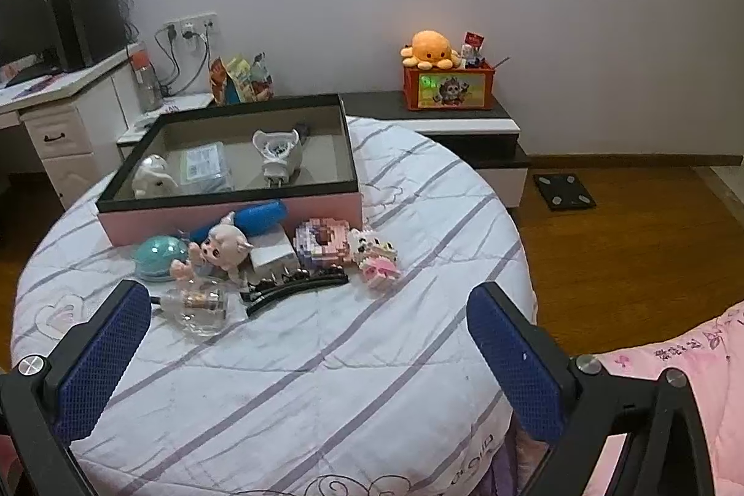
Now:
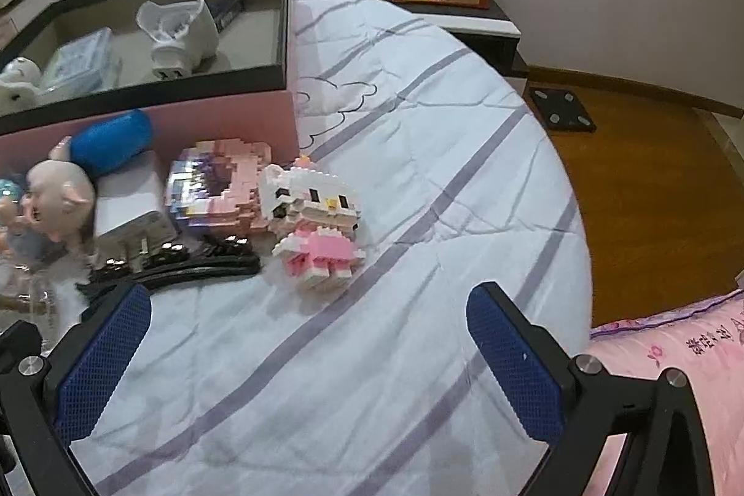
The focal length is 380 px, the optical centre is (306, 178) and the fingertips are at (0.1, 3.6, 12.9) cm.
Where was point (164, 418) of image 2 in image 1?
[304, 351]
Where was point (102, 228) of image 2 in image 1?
[258, 262]
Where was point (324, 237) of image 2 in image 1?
[382, 260]
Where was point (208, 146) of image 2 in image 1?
[316, 221]
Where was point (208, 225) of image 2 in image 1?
[322, 259]
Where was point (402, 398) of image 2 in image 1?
[424, 330]
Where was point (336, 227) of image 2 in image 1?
[386, 257]
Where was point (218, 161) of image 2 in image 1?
[322, 229]
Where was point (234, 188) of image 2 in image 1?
[334, 241]
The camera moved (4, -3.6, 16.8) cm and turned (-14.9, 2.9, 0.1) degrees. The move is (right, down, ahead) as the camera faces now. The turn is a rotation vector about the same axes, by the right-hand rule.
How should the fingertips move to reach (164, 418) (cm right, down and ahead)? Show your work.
In image 1: (304, 351)
Lens distortion: too large to triangulate
Depth by eye ≈ 11.9 cm
Right of the camera ≈ -5.5 cm
Down from the camera ≈ 9.4 cm
From the fingertips = (right, down, depth) − fingertips = (-5.5, 9.4, 11.9) − (0.1, 3.6, 12.9) = (-5.6, 5.8, -1.0) cm
Between the fingers? no
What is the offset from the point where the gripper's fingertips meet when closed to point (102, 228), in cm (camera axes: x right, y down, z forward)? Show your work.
In image 1: (258, 262)
Lens distortion: too large to triangulate
Depth by eye ≈ 16.3 cm
Right of the camera ≈ -9.8 cm
Down from the camera ≈ 2.4 cm
From the fingertips = (right, down, depth) − fingertips = (-9.8, 2.4, 16.3) − (0.1, 3.6, 12.9) = (-9.9, -1.2, 3.4) cm
Between the fingers? no
